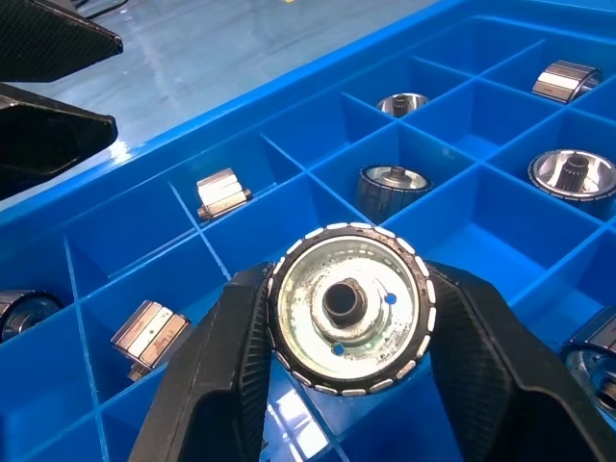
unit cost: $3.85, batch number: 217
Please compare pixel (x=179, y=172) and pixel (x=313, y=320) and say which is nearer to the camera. Pixel (x=313, y=320).
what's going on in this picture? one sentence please a black gripper is holding a round metal part above a blue tray split into compartments, with more shiny cylindrical metal parts sitting in some of them.
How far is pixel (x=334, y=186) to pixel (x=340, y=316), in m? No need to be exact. 0.11 metres.
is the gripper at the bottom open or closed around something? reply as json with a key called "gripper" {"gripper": "closed"}
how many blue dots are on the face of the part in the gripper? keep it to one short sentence there are two blue dots.
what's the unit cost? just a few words $3.85 per unit
